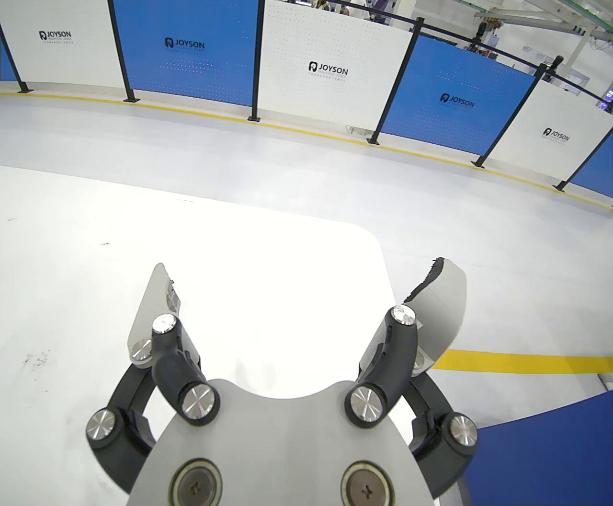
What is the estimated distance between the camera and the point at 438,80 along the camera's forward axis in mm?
2321

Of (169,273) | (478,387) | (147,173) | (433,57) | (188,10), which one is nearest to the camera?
(169,273)

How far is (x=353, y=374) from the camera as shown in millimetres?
256

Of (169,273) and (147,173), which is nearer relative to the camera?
(169,273)

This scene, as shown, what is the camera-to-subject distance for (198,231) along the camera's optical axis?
0.372 meters

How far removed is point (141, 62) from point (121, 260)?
9.784 feet

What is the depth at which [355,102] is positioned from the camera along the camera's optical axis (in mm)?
2496

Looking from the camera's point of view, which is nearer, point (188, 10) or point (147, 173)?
point (147, 173)

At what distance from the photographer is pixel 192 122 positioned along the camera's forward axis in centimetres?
232.4

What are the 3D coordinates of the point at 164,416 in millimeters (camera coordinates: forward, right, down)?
(206, -120, 157)

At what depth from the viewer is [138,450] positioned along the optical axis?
6.2 cm

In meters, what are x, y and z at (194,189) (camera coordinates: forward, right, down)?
(1.583, -0.696, -0.385)

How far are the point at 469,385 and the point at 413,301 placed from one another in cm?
148.3

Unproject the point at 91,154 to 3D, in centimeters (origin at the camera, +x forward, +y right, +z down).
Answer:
(167.2, -152.7, -69.6)

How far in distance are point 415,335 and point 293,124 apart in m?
2.972

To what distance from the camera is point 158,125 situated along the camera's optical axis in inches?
85.14

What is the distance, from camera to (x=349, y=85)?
2.365 meters

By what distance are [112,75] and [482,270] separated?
3.892 meters

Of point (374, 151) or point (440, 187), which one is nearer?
point (440, 187)

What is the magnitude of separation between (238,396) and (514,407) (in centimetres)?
168.2

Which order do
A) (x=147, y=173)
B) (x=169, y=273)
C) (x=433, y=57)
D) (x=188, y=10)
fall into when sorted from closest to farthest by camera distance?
(x=169, y=273) < (x=147, y=173) < (x=188, y=10) < (x=433, y=57)

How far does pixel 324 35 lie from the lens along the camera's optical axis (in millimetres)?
2062

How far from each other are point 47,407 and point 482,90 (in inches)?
146.35
